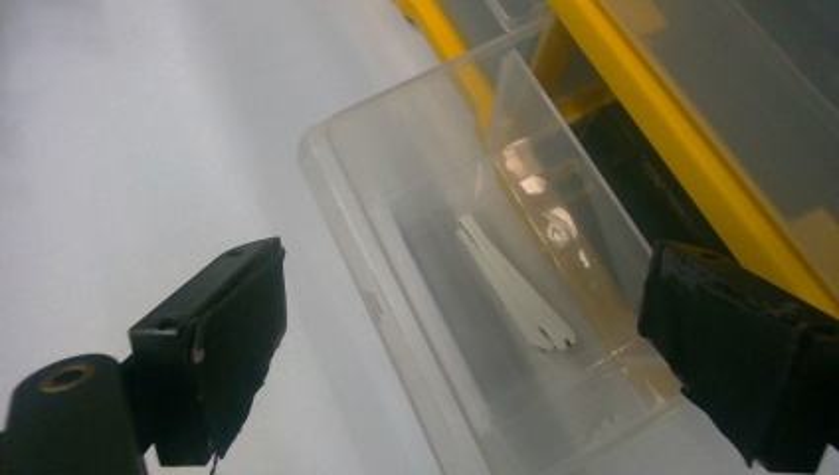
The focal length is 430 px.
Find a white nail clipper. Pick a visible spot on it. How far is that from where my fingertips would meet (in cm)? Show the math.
Where the fingertips would meet: at (452, 262), depth ≈ 11.2 cm
White nail clipper: at (549, 333), depth ≈ 21.2 cm
Ahead = object depth - fingertip depth = 21.2 - 11.2 = 10.0 cm
Right of the fingertips ≈ 5.5 cm
Down from the fingertips ≈ 4.1 cm
Total distance = √(ahead² + right² + down²) = √(10.0² + 5.5² + 4.1²) = 12.1 cm
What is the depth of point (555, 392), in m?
0.207
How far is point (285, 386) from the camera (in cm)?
21.0
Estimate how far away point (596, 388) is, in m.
0.207
